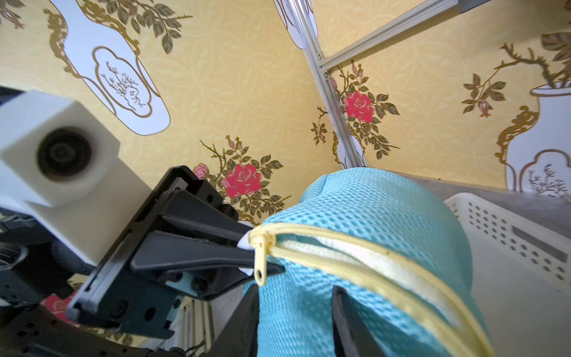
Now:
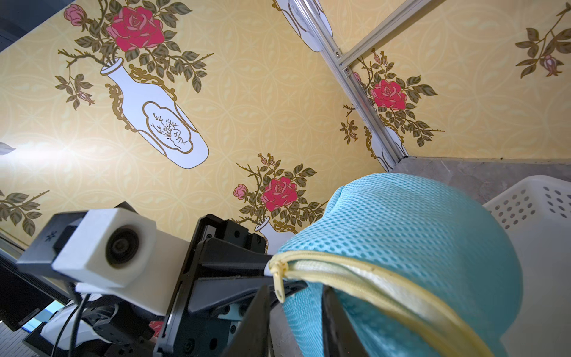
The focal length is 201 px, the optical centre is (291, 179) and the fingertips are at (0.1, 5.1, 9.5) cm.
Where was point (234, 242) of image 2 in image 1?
[207, 203]
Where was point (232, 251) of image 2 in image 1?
[205, 211]
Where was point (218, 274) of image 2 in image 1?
[180, 233]
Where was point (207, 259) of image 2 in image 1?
[171, 212]
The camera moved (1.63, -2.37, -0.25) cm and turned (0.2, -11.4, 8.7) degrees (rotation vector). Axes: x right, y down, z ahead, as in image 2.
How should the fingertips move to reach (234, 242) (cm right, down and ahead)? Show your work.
Match in image 1: (207, 203)
Lens distortion: small, but non-square pixels can throw off triangulation
Depth: about 19.6 cm
Right of the camera: about -5.6 cm
Down from the camera: about 5.7 cm
Offset = (right, down, depth) - fingertips = (-5.6, 5.7, 19.6) - (0.1, 5.1, 9.5) = (-5.7, 0.6, 10.1) cm
Between the fingers? no
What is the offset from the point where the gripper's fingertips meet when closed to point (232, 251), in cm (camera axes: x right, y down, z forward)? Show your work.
Match in image 1: (205, 211)
Lens distortion: small
Without the rotation = (205, 211) rotated by (-0.2, 11.4, -8.7) degrees = (254, 219)
Parallax in y = 219 - 251 = -32 px
Pixels from centre = 219 - 179 = 40 px
Depth = (focal length * move down - pixels from centre * move ahead) / parallax = (201 * (-2.37) - 40 * (-0.25)) / (-32) = (-476.37 - (-10)) / (-32) = -466.37 / (-32) = 14.6 cm
Right of the camera: about -4.3 cm
Down from the camera: about 4.9 cm
Offset = (right, down, depth) - fingertips = (-4.3, 4.9, 14.6) - (0.1, 5.1, 9.5) = (-4.4, -0.2, 5.1) cm
Between the fingers? no
